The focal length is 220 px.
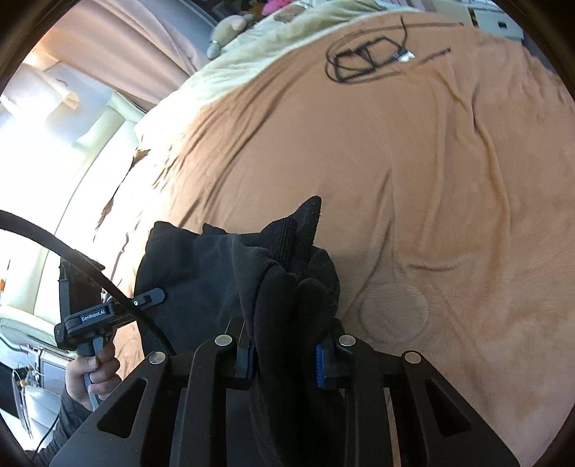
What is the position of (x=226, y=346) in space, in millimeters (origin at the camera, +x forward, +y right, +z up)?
(80, -22, -39)

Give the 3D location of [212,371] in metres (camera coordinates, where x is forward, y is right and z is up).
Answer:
(0.065, -0.024, -0.043)

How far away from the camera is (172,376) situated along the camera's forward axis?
6.7 centimetres

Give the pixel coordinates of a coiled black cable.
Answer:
(363,60)

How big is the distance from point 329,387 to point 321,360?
0.037 feet

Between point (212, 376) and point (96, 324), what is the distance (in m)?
0.22

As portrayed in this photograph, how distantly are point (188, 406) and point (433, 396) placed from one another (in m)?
0.08

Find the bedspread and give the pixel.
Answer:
[431,179]

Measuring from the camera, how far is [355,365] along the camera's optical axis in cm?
6.9

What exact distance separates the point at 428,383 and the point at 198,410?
0.08 meters

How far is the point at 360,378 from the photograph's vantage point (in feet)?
0.20

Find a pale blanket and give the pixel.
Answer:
(287, 25)

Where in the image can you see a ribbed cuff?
(295, 234)

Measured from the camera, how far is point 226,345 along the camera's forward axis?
0.08 meters

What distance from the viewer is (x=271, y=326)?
0.09 m

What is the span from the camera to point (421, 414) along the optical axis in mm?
44

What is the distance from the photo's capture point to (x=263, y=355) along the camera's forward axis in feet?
0.27

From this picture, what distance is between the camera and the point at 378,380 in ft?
0.20
